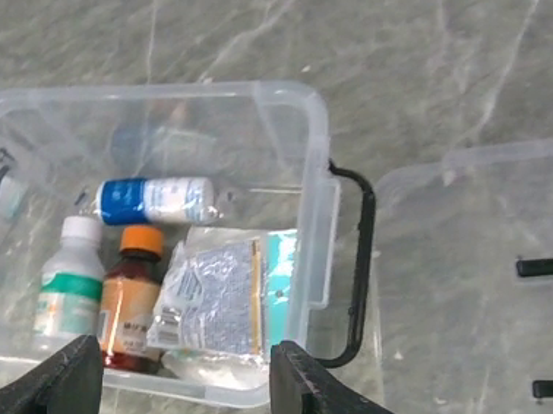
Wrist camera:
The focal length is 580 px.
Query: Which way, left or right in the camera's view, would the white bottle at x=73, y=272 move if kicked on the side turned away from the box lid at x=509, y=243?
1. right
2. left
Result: 1
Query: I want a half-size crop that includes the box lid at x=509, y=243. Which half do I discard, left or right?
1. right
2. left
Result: 2
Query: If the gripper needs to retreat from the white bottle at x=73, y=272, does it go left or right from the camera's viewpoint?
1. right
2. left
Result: 1
